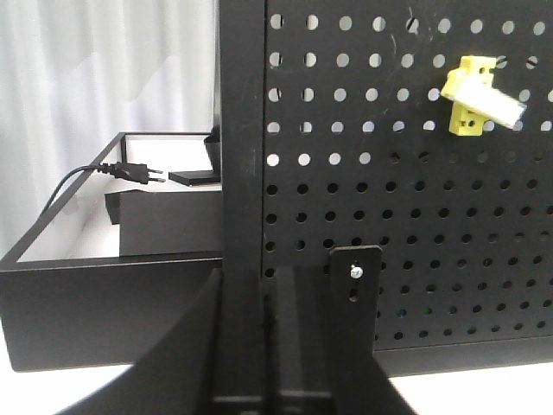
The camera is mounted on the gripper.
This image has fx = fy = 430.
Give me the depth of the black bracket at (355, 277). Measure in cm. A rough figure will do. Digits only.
23
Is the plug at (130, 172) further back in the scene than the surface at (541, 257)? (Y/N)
Y
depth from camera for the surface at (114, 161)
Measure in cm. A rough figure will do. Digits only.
54
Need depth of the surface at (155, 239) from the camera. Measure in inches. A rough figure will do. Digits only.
10
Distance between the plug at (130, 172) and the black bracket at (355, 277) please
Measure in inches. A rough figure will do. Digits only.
11
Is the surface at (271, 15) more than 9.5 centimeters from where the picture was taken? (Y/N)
Y
